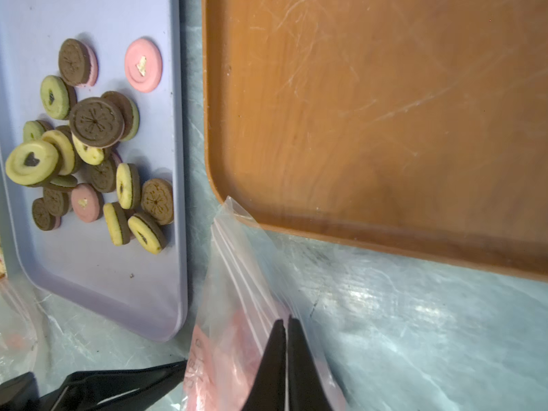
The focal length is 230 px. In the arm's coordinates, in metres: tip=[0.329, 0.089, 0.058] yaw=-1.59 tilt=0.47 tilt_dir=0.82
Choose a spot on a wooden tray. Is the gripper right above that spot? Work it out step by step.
Wooden tray: pixel (409, 127)
Where the gripper would land: (316, 278)
Error right in the picture ≈ 0.043 m
Error up in the picture ≈ 0.080 m
Picture right, in the arm's axes = (cos(yaw), sin(yaw)) = (cos(-1.59), sin(-1.59)) = (-0.019, -1.000)
Picture up, in the arm's axes = (-sin(yaw), cos(yaw)) = (1.000, -0.019)
Move = error right × picture right + error up × picture up = 0.043 × (-0.019, -1.000) + 0.080 × (1.000, -0.019) = (0.079, -0.045) m
New position = tip + move = (0.329, 0.089) + (0.079, -0.045) = (0.408, 0.044) m
Length of the move = √(0.079² + (-0.045)²) = 0.091 m
Lined up (within 0.02 m)? 0.091 ≥ 0.02, so no
